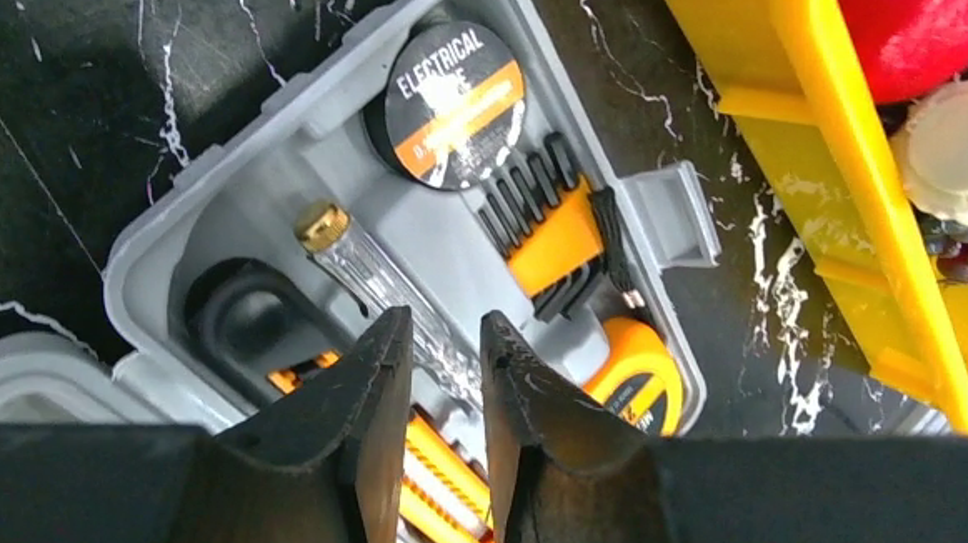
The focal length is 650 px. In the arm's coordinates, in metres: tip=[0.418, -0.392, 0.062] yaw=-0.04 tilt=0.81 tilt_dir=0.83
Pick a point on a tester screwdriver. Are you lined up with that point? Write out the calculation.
Tester screwdriver: at (359, 265)
Spot straight below the gripper: (388, 291)
Gap right in the picture ≈ -0.008 m
Gap up in the picture ≈ 0.009 m
Picture right, in the arm's axes = (cos(yaw), sin(yaw)) = (cos(-0.04), sin(-0.04)) = (0.999, -0.040)
Picture up, in the arm's axes = (-sin(yaw), cos(yaw)) = (0.040, 0.999)
Move = gap right × picture right + gap up × picture up = -0.008 × (0.999, -0.040) + 0.009 × (0.040, 0.999) = (-0.008, 0.009) m
Goal = tip + move = (0.418, -0.392) + (-0.008, 0.009) = (0.410, -0.383) m
Length of the move = √((-0.008)² + 0.009²) = 0.012 m
Lined up (within 0.02 m)? 0.012 < 0.02, so yes
